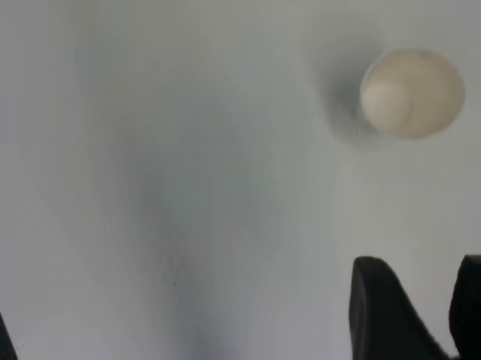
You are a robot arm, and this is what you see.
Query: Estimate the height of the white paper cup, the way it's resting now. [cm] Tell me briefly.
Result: I'd say 5.3 centimeters.
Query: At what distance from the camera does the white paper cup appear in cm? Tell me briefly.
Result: Close to 51.7 centimeters.
